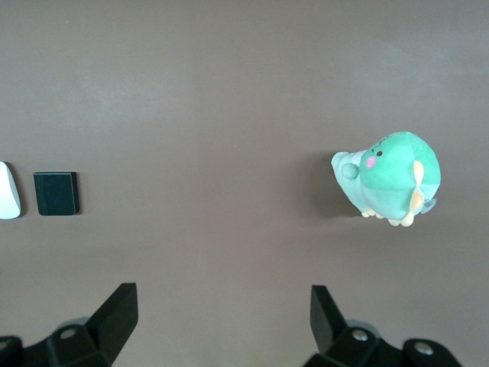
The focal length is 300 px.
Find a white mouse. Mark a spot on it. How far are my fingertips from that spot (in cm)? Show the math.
Where the fingertips would meet: pixel (226, 292), depth ≈ 16.4 cm
White mouse: pixel (9, 195), depth ≈ 56.0 cm
Forward = object depth − fingertip depth = 56.0 − 16.4 = 39.6 cm
Right of the fingertips ≈ -44.3 cm
Down from the fingertips ≈ -3.9 cm
Total distance = √(forward² + right² + down²) = √(39.6² + (-44.3)² + (-3.9)²) = 59.5 cm
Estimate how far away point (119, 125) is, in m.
0.555
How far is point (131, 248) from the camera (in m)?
0.597
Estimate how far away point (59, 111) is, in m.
0.550
